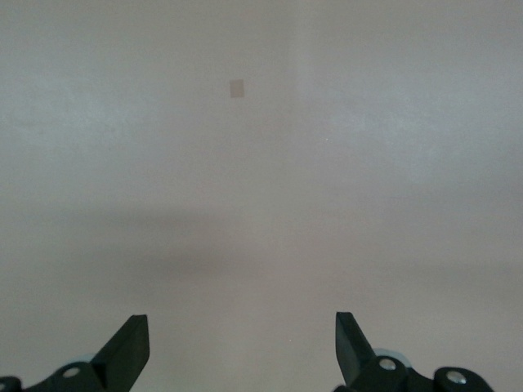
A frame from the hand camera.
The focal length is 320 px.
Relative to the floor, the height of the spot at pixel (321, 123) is zero centimetres.
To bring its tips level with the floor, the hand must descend forty-one centimetres.
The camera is fifty-six centimetres above the floor.
